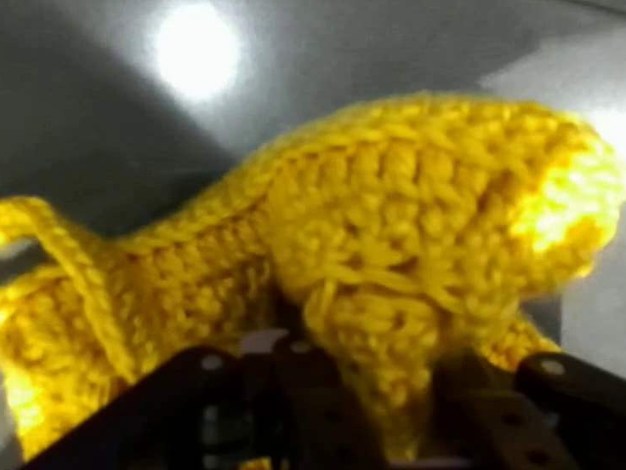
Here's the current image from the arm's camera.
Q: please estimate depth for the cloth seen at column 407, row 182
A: 133 millimeters
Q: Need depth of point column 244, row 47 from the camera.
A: 176 millimeters
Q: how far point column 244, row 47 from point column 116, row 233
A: 64 millimeters
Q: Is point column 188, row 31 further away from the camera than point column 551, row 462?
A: yes
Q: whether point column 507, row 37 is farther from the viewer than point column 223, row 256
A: yes
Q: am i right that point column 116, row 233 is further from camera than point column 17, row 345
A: yes
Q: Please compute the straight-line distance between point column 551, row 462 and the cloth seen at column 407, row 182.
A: 61 millimeters
